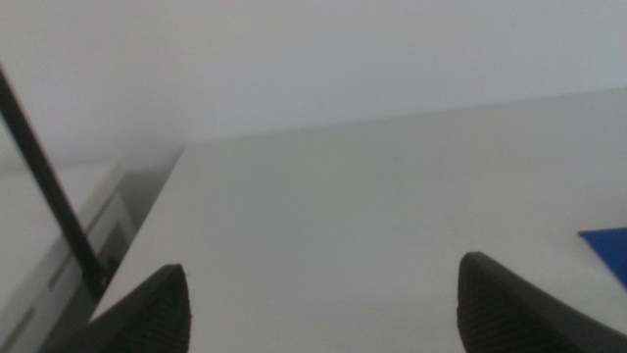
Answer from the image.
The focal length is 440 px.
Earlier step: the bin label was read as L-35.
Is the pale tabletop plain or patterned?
plain, no visible pattern
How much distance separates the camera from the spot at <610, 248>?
0.356 metres
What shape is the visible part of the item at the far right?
a pointed corner, roughly triangular
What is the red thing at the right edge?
The thing at the right edge is blue, not red; it looks like the corner of something flat.
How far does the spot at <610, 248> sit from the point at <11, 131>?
0.523 metres
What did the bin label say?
L-35
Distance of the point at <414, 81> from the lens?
0.626 metres
